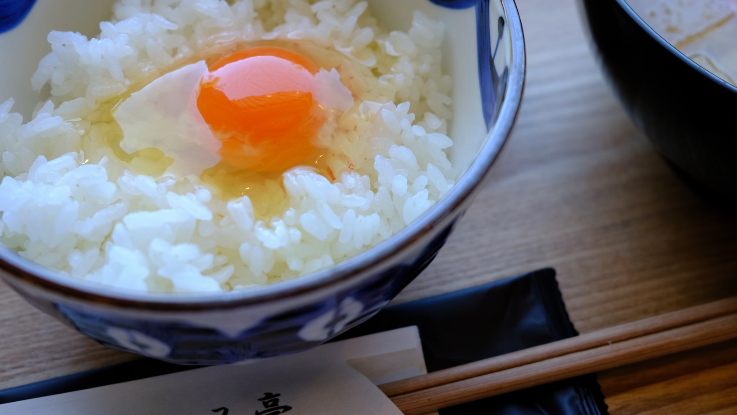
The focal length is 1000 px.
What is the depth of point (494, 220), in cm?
24.3
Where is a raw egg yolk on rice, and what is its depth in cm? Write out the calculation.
Location: (269, 107)
Edges: (199, 110), (351, 103)
Span in pixels = sqrt((351 - 199)^2 + (110 - 103)^2) = 152 px
True span ≈ 3.4 cm
Distance = focal length * true span / span in pixels = 1000 * 3.4 / 152 = 22.4 cm
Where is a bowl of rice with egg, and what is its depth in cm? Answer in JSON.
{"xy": [211, 98], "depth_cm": 22.2}
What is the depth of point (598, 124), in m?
0.265
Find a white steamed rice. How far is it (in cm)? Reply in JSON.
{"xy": [182, 214], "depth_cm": 19.1}
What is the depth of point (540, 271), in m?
0.229
